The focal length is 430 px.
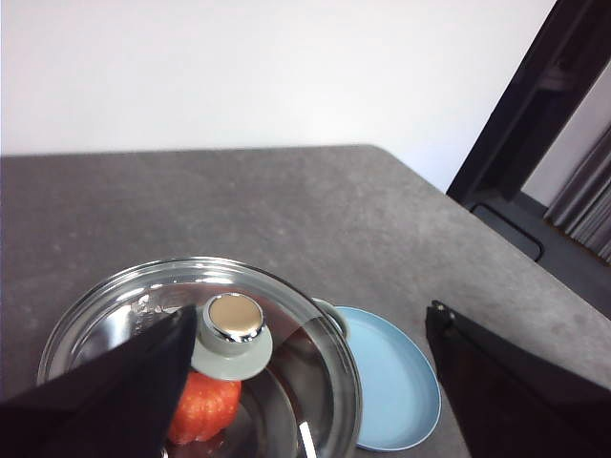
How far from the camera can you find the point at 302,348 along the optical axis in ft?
1.365

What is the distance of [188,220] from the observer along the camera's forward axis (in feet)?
2.226

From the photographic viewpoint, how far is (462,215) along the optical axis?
3.386ft

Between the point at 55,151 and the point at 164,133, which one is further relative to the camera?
the point at 164,133

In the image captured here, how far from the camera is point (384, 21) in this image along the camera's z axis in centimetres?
94.8

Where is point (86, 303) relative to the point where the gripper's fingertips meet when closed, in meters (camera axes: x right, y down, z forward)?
(-0.176, 0.031, 0.207)

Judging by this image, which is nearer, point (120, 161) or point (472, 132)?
point (120, 161)

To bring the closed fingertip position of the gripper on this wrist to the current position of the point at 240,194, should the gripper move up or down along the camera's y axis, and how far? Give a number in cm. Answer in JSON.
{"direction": "up", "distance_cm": 9.1}

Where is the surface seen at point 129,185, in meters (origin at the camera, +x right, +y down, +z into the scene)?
(-0.295, -0.071, 0.701)

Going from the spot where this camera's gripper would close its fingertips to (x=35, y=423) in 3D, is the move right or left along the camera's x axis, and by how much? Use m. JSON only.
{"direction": "left", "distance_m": 0.042}

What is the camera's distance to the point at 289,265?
2.221 feet

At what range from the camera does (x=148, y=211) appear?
2.184ft

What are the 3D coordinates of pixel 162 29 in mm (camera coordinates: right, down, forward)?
(-234, -314, 681)

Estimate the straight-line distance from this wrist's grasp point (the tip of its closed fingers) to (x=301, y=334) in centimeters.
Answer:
29.4

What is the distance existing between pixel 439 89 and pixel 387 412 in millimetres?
976

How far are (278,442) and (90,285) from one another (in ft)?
0.957

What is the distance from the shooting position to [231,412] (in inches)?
14.27

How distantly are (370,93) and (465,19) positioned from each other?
30.8 cm

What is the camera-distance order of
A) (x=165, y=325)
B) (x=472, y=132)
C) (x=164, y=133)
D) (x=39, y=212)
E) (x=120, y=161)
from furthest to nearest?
(x=472, y=132), (x=164, y=133), (x=120, y=161), (x=39, y=212), (x=165, y=325)

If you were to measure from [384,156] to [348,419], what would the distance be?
91.4 cm

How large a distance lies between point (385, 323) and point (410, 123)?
31.44 inches

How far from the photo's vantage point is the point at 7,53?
1.889ft

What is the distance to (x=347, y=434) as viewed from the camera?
33.3 cm

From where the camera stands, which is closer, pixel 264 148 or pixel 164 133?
pixel 164 133

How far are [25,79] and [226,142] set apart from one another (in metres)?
0.372

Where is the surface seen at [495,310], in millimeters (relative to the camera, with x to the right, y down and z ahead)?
(323, 143, 769)

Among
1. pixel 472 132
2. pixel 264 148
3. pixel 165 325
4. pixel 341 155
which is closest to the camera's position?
pixel 165 325
